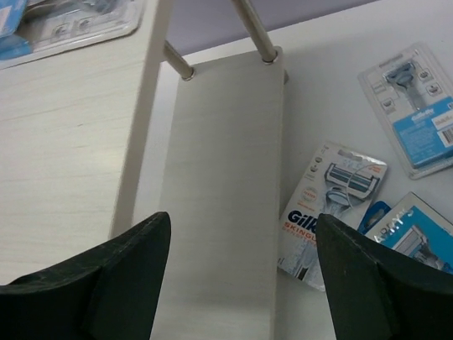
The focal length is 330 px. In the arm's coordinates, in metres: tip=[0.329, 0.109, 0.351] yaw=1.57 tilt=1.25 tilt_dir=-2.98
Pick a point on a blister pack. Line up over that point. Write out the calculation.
Blister pack: at (421, 108)
Spot straight below the gripper: (352, 267)
Error right in the picture ~ 0.118 m
Error up in the picture ~ 0.205 m
Picture right, in the arm's axes = (cos(yaw), sin(yaw)) = (cos(1.57), sin(1.57)) = (0.001, 1.000)
Picture up, in the arm's axes = (-sin(yaw), cos(yaw)) = (-1.000, 0.001)
Move = error right * picture right + error up * picture up = 0.118 * (0.001, 1.000) + 0.205 * (-1.000, 0.001) = (-0.205, 0.118) m
New position = tip + move = (0.329, 0.109) + (-0.205, 0.118) = (0.124, 0.227) m
Length of the move = sqrt((-0.205)**2 + 0.118**2) = 0.237 m
Lined up already (within 0.02 m)? 0.237 >= 0.02, so no
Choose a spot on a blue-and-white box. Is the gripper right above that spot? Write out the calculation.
Blue-and-white box: at (429, 242)
Spot straight below the gripper: (352, 267)
Error right in the picture ~ 0.097 m
Error up in the picture ~ 0.024 m
Picture right, in the arm's axes = (cos(yaw), sin(yaw)) = (cos(1.57), sin(1.57)) = (0.001, 1.000)
Picture up, in the arm's axes = (-sin(yaw), cos(yaw)) = (-1.000, 0.001)
Move = error right * picture right + error up * picture up = 0.097 * (0.001, 1.000) + 0.024 * (-1.000, 0.001) = (-0.024, 0.097) m
New position = tip + move = (0.329, 0.109) + (-0.024, 0.097) = (0.305, 0.206) m
Length of the move = sqrt((-0.024)**2 + 0.097**2) = 0.100 m
Lined up (within 0.02 m)? 0.100 >= 0.02, so no
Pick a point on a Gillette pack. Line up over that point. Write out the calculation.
Gillette pack: at (329, 204)
Spot straight below the gripper: (352, 267)
Error right in the picture ~ -0.020 m
Error up in the picture ~ 0.087 m
Picture right, in the arm's axes = (cos(yaw), sin(yaw)) = (cos(1.57), sin(1.57)) = (0.001, 1.000)
Picture up, in the arm's axes = (-sin(yaw), cos(yaw)) = (-1.000, 0.001)
Move = error right * picture right + error up * picture up = -0.020 * (0.001, 1.000) + 0.087 * (-1.000, 0.001) = (-0.087, -0.020) m
New position = tip + move = (0.329, 0.109) + (-0.087, -0.020) = (0.242, 0.089) m
Length of the move = sqrt((-0.087)**2 + (-0.020)**2) = 0.089 m
Lined up already (within 0.02 m)? 0.089 >= 0.02, so no
